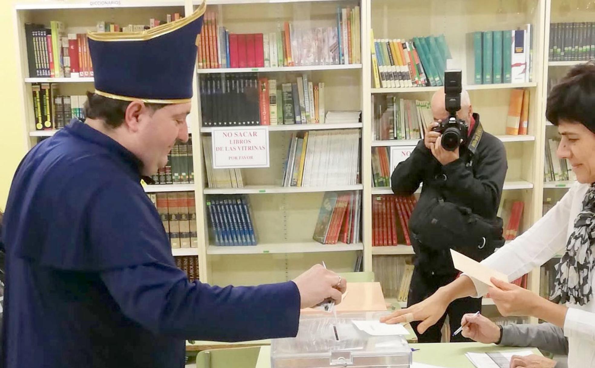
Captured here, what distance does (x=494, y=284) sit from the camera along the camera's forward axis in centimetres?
146

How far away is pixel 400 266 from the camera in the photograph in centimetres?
342

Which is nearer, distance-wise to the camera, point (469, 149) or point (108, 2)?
point (469, 149)

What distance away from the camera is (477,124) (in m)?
2.59

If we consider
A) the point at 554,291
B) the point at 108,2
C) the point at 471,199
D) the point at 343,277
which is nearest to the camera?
the point at 343,277

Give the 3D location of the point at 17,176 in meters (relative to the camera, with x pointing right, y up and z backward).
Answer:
(-0.58, 0.02, -1.14)

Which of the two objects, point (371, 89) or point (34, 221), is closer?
point (34, 221)

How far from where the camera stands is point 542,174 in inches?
127

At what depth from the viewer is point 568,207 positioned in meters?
1.65

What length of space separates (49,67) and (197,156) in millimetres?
1021

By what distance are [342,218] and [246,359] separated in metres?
1.42

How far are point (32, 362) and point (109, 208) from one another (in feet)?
1.20

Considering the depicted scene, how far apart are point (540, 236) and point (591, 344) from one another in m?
0.40

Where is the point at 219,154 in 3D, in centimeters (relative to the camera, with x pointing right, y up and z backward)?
(-46, 17, -326)

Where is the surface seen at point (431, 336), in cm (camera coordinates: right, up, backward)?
(64, -73, -265)

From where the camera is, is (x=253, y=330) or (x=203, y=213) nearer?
(x=253, y=330)

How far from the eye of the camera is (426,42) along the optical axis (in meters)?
3.21

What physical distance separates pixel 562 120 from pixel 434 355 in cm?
84

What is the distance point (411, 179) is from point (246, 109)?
3.60 ft

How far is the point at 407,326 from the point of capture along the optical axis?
8.55ft

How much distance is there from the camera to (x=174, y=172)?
132 inches

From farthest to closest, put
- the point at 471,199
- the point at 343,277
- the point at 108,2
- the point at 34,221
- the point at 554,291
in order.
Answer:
the point at 108,2, the point at 471,199, the point at 554,291, the point at 343,277, the point at 34,221

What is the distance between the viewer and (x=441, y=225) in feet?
8.20
